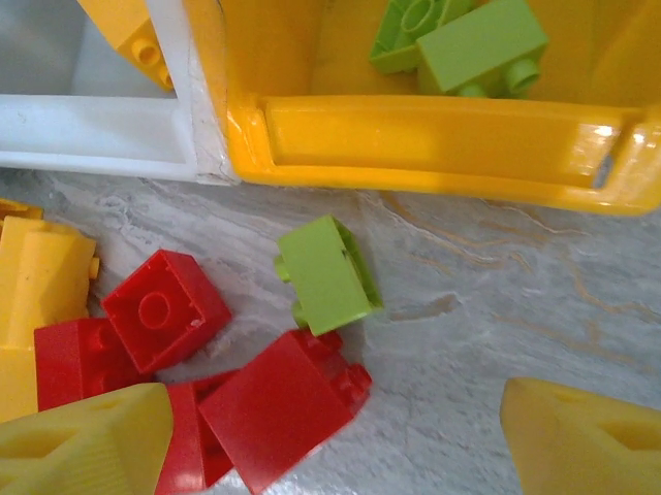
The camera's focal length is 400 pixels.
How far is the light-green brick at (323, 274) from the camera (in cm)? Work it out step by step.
Actual size ≈ 3.2 cm
Edge pixels: (303, 225), (345, 324)
Apparent size = √((345 − 303)² + (324 − 225)²) = 108 px
Distance from the camera = focal length × actual size ÷ apparent size = 400 × 3.2 ÷ 108 = 11.9 cm
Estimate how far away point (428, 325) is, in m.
0.14
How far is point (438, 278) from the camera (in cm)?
14.1
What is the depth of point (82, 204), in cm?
18.3
